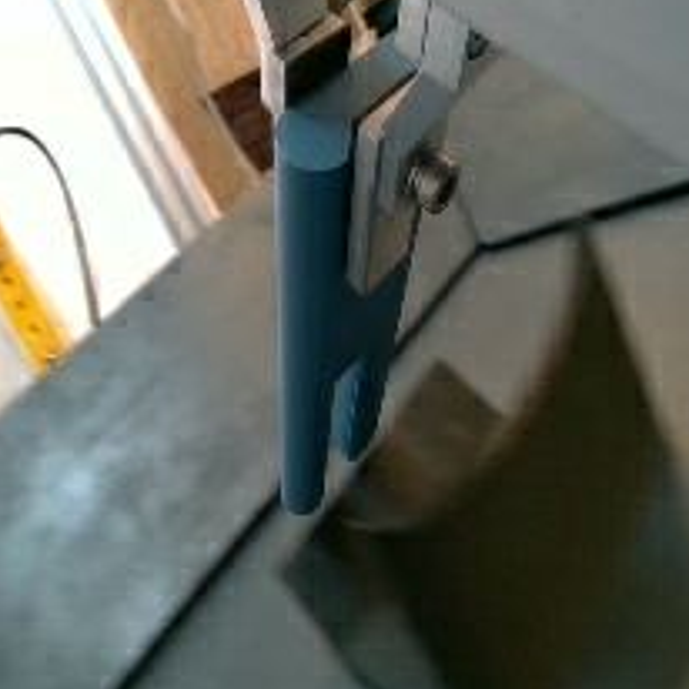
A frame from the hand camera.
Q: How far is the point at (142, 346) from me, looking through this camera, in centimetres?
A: 42.0 centimetres
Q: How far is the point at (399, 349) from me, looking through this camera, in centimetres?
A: 42.8 centimetres
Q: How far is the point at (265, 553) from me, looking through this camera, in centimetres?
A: 32.8 centimetres
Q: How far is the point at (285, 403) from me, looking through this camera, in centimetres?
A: 16.7 centimetres
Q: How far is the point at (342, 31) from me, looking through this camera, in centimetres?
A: 11.8 centimetres
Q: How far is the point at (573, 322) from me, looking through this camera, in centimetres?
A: 17.9 centimetres
